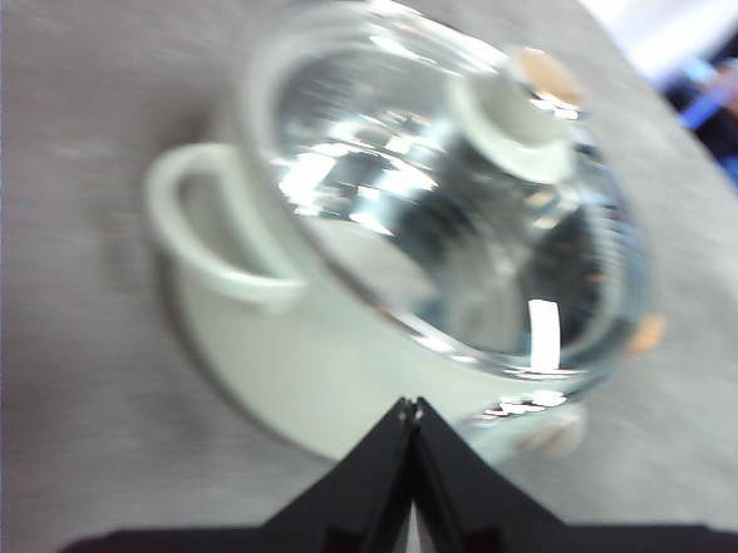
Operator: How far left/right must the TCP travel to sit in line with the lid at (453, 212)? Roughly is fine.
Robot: Right 3 cm
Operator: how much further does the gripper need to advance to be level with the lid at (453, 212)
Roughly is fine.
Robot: 30 cm
